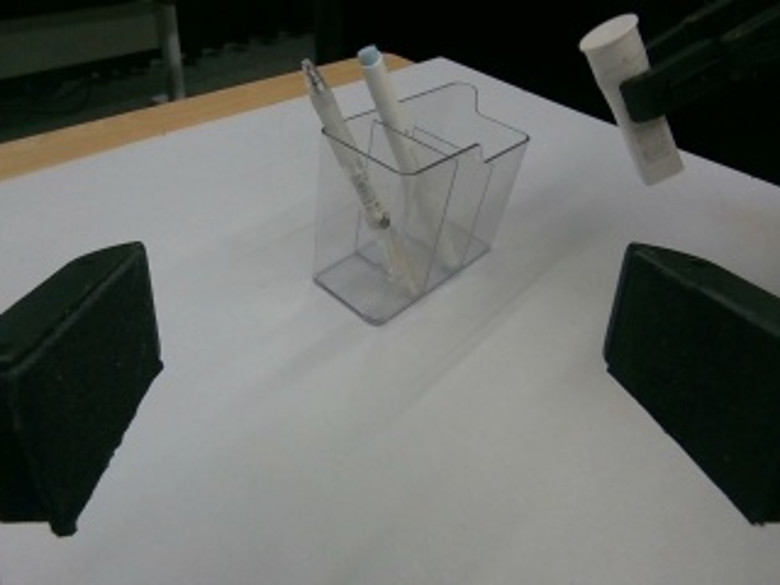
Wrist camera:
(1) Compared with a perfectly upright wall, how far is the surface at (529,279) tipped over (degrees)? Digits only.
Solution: 90
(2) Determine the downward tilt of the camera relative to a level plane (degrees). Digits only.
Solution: 41
